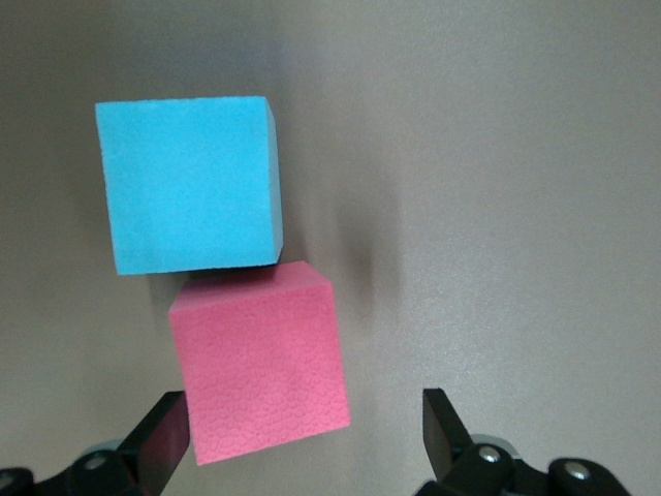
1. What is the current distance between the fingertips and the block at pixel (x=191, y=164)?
Approximately 10.0 centimetres.
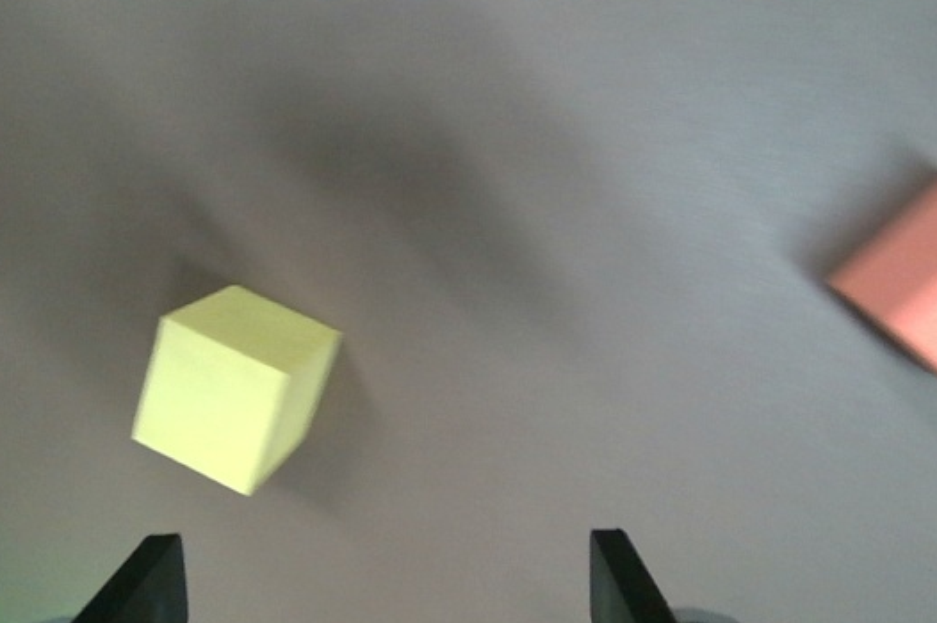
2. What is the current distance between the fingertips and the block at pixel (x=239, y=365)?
Approximately 14.4 centimetres.
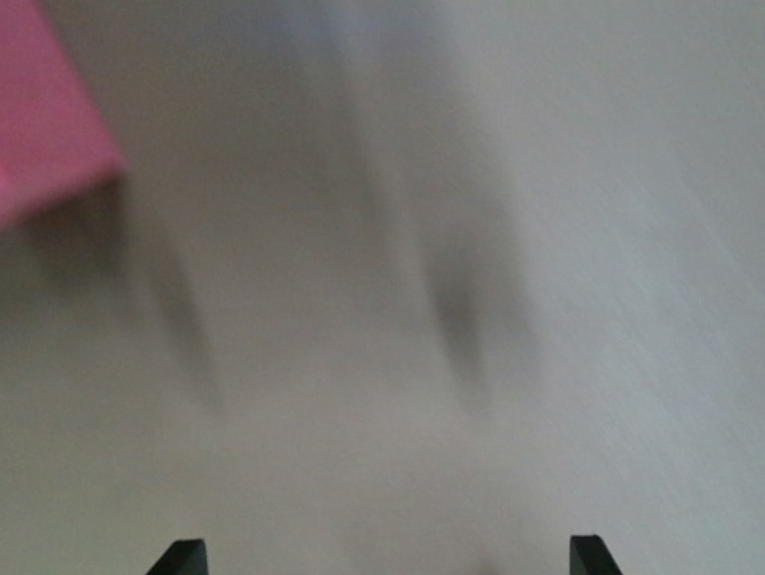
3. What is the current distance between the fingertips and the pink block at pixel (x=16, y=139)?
Approximately 14.3 centimetres.
